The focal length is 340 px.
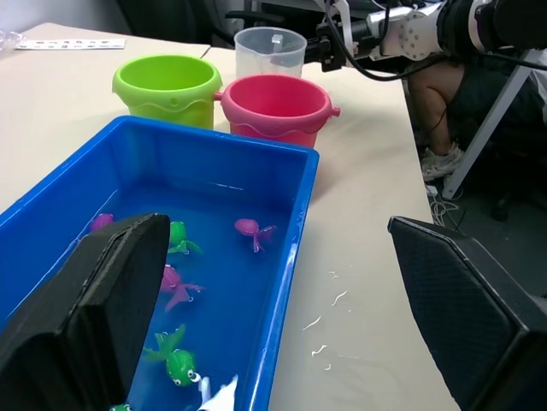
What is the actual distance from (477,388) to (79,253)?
7.9 cm

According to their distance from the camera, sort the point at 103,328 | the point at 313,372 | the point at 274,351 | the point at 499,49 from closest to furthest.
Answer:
1. the point at 103,328
2. the point at 274,351
3. the point at 313,372
4. the point at 499,49

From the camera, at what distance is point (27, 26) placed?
0.72m

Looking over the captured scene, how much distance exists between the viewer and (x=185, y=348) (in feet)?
0.72

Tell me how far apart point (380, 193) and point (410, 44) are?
0.631 feet

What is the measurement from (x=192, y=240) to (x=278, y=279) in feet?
0.39

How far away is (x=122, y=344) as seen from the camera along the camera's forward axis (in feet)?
0.21

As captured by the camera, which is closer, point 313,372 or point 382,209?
point 313,372

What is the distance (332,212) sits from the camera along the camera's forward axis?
353 millimetres

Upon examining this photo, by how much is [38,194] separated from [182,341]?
0.14 meters

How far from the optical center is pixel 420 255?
0.267ft

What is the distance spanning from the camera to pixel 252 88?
14.99 inches

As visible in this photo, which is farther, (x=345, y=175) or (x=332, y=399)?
(x=345, y=175)

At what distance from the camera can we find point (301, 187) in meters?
0.26

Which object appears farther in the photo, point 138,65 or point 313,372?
point 138,65

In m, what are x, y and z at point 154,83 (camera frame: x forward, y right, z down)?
(0.413, -0.145, -0.150)

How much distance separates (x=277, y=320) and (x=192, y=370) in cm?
6.7

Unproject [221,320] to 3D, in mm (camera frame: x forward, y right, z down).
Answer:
(239, -36, 81)

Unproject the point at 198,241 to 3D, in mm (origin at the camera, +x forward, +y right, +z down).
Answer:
(293, -63, 31)

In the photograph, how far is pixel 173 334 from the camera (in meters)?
0.22

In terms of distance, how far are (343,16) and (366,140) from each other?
159 mm

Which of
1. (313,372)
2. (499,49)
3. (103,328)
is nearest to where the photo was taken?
(103,328)

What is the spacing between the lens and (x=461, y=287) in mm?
65
